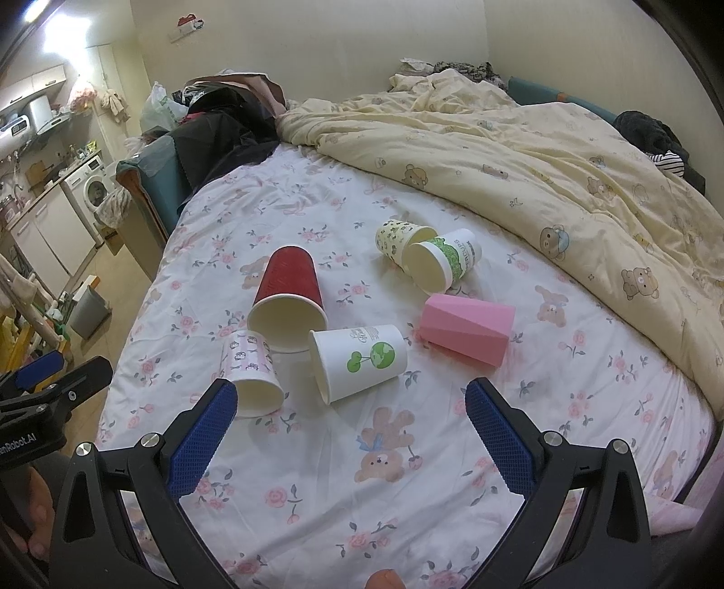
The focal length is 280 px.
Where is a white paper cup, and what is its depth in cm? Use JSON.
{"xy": [350, 360], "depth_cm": 23.3}
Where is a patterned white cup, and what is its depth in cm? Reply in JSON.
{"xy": [247, 364], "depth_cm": 23.8}
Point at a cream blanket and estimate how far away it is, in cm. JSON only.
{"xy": [549, 172], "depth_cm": 41.5}
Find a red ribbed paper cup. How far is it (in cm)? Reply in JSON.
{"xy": [288, 309], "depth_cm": 27.9}
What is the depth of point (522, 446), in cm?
6.2
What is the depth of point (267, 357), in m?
0.26
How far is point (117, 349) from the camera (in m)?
0.97
